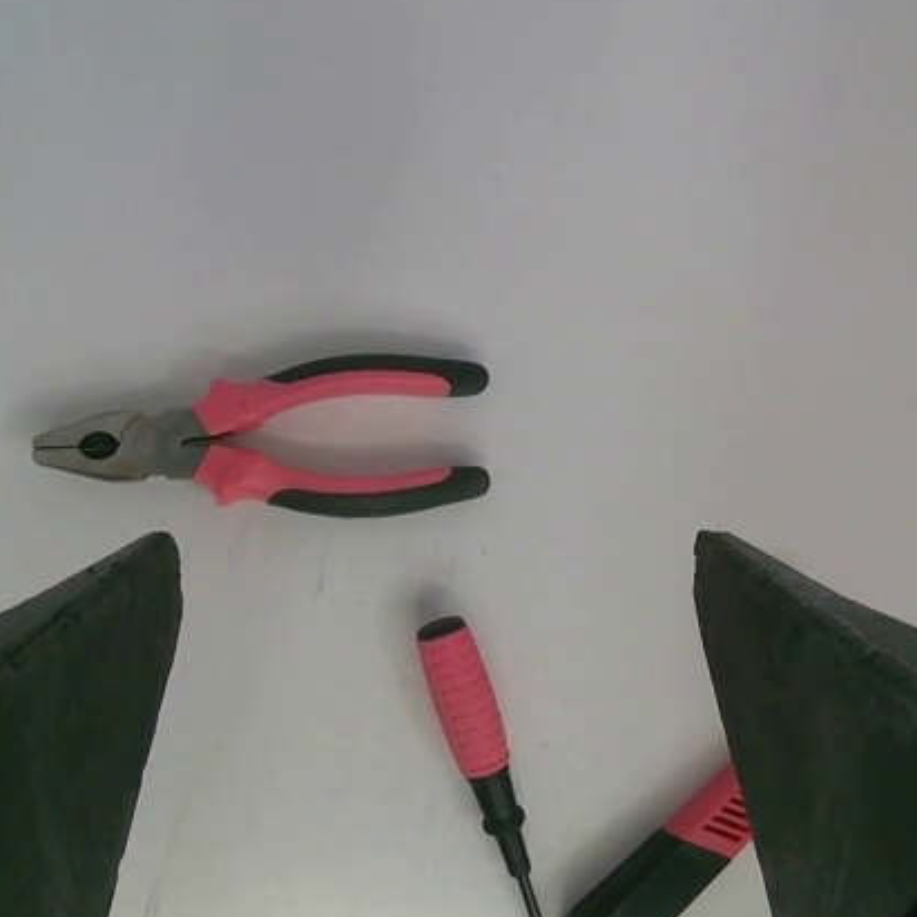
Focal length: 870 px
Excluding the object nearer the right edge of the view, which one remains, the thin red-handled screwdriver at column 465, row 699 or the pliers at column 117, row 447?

the pliers

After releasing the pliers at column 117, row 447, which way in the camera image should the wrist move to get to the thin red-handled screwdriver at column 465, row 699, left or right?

right

